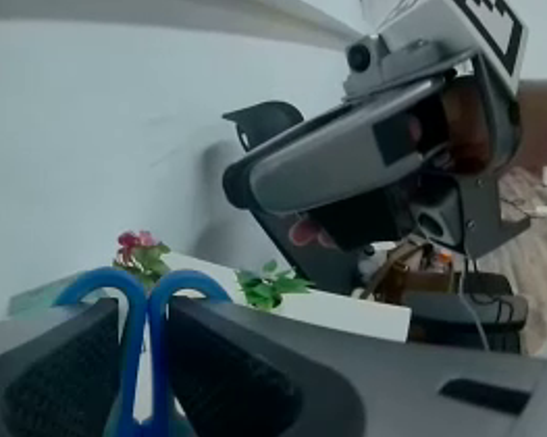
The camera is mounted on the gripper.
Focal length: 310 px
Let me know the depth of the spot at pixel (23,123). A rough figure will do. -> 0.41 meters
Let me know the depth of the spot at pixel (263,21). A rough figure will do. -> 1.26 meters
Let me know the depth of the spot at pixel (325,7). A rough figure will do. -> 1.69 meters
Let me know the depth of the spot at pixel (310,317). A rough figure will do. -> 0.53 meters
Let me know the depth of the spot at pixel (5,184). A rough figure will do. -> 0.41 meters
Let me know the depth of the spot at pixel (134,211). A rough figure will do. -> 0.72 meters
